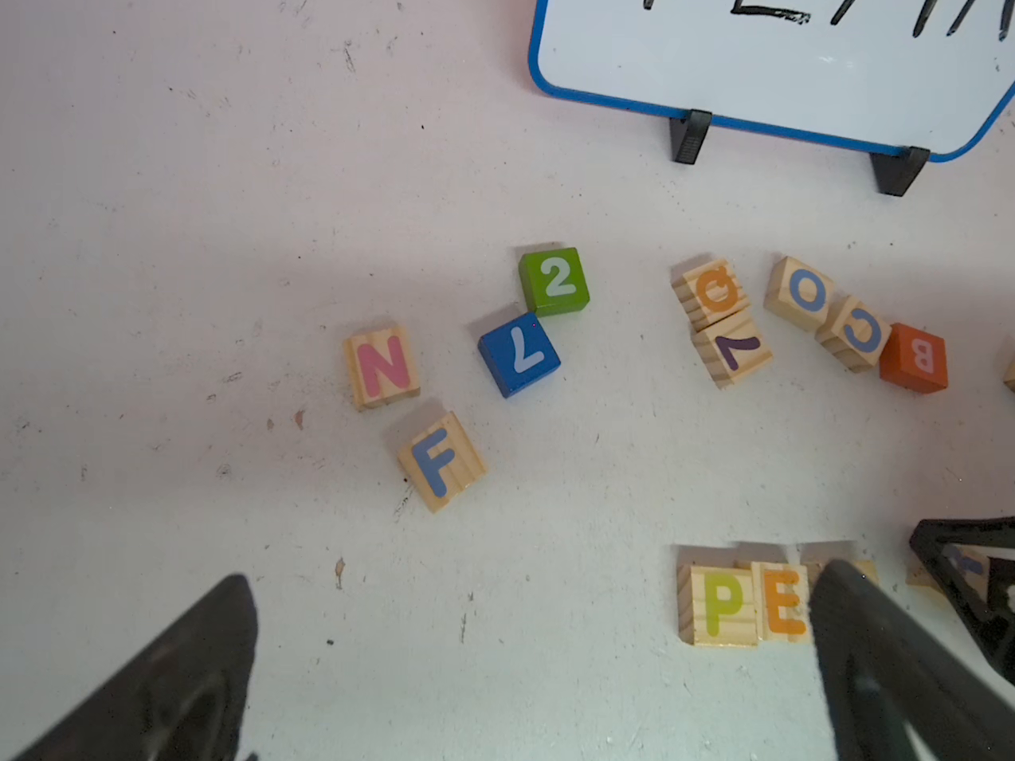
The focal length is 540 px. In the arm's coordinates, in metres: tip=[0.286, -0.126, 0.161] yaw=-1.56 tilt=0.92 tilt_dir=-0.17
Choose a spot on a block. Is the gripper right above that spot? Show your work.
Block: at (518, 353)
Where the gripper would land: (433, 581)
Error right in the image ≈ 0.033 m
Error up in the image ≈ 0.092 m
Image right, in the arm's axes = (cos(yaw), sin(yaw)) = (cos(-1.56), sin(-1.56)) = (0.011, -1.000)
Image up, in the arm's axes = (-sin(yaw), cos(yaw)) = (1.000, 0.011)
Move = error right * image right + error up * image up = 0.033 * (0.011, -1.000) + 0.092 * (1.000, 0.011) = (0.092, -0.032) m
Goal = tip + move = (0.286, -0.126) + (0.092, -0.032) = (0.378, -0.158) m
Distance to move = sqrt(0.092^2 + (-0.032)^2) = 0.097 m
Lined up (within 0.02 m)? 0.097 >= 0.02, so no
